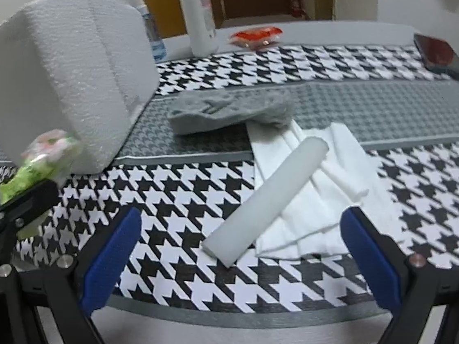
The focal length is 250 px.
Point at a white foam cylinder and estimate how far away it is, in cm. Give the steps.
Pixel: (268, 197)
Opposite edges: (257, 188), (281, 213)
Size in the image = √((281 - 257)² + (213 - 188)²) = 35 px
True size ≈ 2.2 cm
Depth = focal length · true size / size in the image = 250 · 2.2 / 35 = 15.7 cm
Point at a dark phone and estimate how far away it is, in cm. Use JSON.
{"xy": [440, 56], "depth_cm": 28.7}
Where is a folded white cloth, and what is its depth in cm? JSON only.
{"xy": [338, 185], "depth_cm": 15.6}
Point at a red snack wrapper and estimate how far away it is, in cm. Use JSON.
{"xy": [256, 35], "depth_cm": 37.8}
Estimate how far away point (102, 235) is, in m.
0.081
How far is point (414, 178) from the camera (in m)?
0.156
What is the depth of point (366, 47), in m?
0.354
